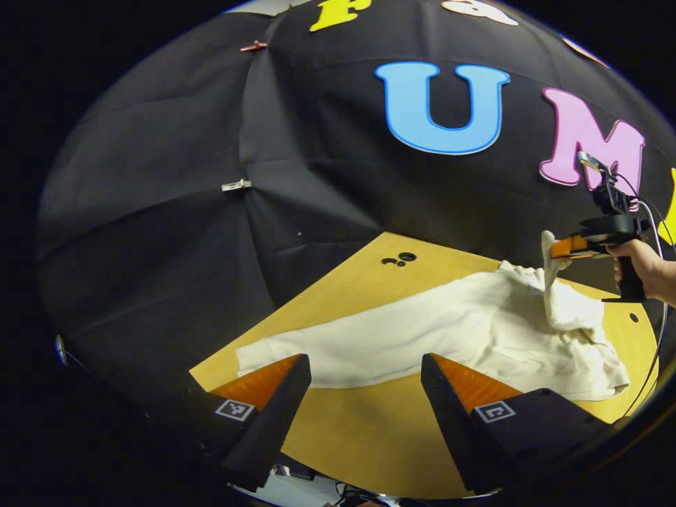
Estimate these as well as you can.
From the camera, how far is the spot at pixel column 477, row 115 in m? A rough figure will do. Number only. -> 0.35
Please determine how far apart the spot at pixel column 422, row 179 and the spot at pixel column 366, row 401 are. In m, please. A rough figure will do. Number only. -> 0.59
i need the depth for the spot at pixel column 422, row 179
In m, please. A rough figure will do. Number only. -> 0.55
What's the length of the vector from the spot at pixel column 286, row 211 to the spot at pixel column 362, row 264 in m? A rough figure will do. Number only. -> 0.35
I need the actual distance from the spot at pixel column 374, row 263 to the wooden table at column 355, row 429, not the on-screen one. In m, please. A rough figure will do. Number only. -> 0.46
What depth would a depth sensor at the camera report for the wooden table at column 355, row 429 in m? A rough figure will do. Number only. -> 0.22
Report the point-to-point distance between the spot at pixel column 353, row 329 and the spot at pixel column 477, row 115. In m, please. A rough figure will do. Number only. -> 0.60
